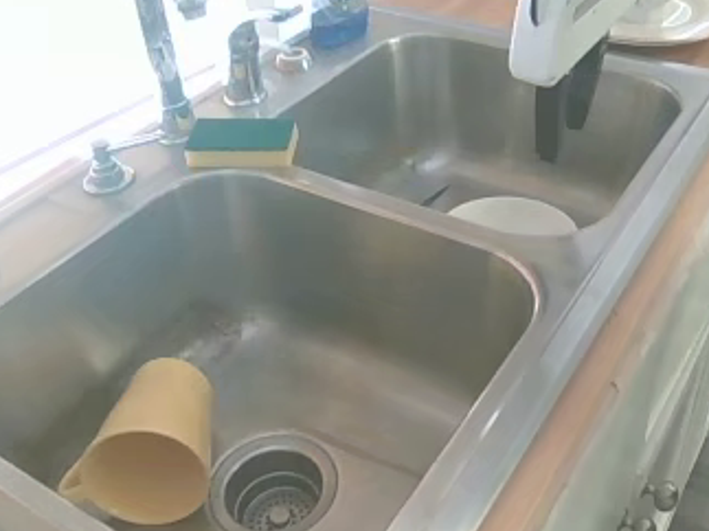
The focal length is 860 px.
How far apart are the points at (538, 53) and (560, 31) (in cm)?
2.1
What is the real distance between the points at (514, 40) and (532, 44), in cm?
1.4
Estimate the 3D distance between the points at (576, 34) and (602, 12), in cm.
5.6
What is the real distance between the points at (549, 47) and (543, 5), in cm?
3.0
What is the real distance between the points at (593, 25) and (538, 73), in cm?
8.4
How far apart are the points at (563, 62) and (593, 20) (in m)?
0.060
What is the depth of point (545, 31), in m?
0.607
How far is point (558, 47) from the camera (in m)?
0.614
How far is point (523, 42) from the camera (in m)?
0.618
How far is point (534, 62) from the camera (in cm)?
62.0
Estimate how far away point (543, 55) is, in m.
0.614
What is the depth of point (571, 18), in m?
0.630
